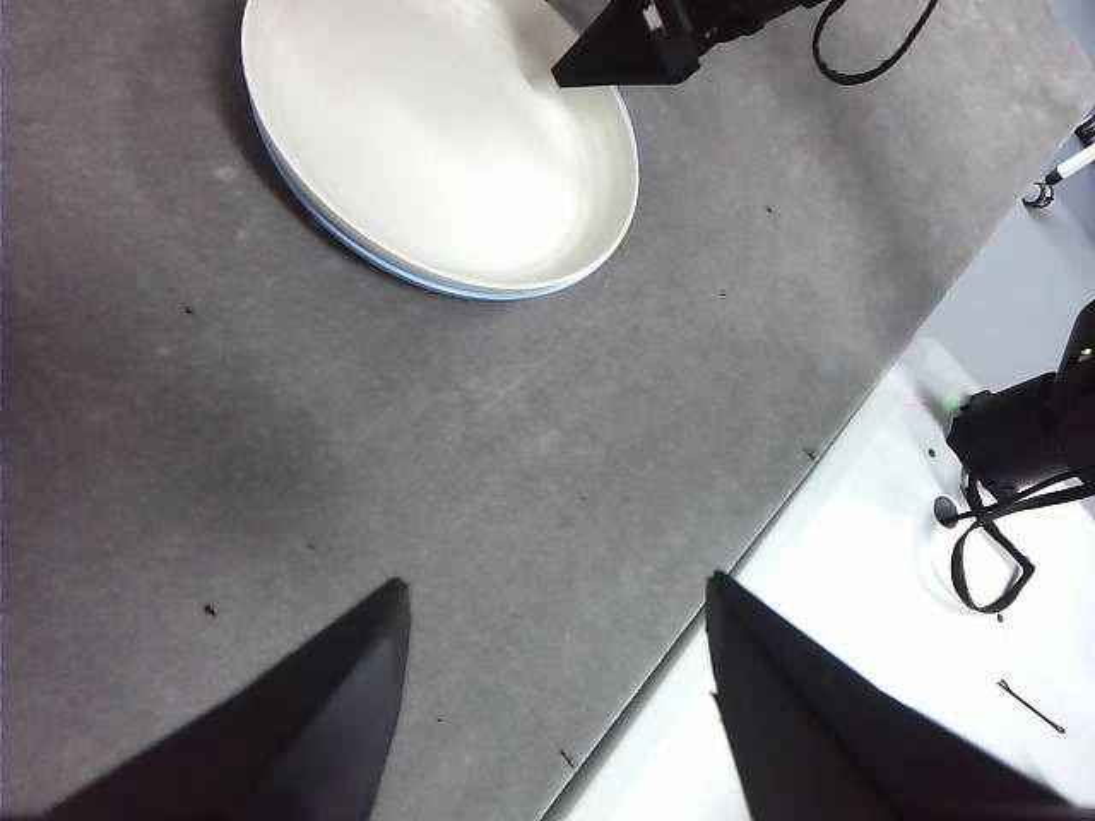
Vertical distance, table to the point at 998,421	3 centimeters.
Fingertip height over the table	21 centimeters.
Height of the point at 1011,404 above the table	4 centimeters.
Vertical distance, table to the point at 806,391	0 centimeters.
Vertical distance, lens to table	33 centimeters.
